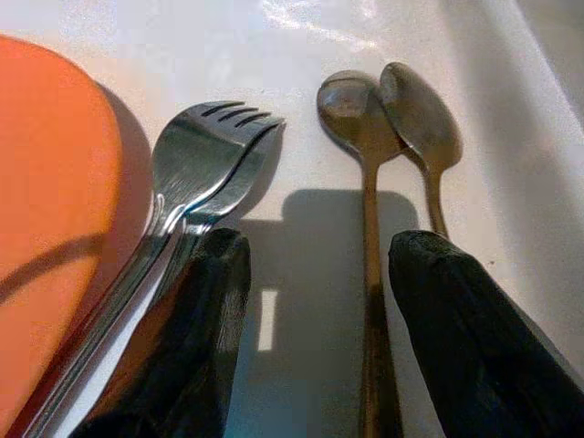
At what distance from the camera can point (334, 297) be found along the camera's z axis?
0.356 feet

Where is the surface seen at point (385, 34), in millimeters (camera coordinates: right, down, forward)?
(47, -90, 183)

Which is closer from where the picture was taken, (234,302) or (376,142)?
(234,302)

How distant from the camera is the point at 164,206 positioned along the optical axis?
0.11 meters

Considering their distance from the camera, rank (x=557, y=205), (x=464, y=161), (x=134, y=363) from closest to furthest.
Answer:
(x=134, y=363) → (x=557, y=205) → (x=464, y=161)

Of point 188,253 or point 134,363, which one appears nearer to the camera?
point 134,363

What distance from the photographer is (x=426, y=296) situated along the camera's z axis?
0.269 feet

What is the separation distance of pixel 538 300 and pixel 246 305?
3.25 inches

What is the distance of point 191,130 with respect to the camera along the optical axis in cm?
11.8

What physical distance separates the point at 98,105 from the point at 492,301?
0.12 m

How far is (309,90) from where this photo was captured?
0.15m

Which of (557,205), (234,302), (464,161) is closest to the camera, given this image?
(234,302)

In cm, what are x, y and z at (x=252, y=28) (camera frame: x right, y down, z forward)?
(-1.9, -8.8, 17.3)

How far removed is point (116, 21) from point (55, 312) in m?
0.14

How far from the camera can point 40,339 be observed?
83 mm

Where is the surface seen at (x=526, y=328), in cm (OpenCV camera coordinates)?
(4.0, 1.9, 6.3)

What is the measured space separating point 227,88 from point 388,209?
0.261ft

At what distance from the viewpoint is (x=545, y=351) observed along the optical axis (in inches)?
2.35

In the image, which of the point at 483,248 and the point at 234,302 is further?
the point at 483,248

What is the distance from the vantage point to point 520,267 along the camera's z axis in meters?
0.11

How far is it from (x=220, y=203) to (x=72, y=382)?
58mm

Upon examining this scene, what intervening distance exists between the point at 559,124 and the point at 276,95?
9.8 centimetres

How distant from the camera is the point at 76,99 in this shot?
0.383 ft
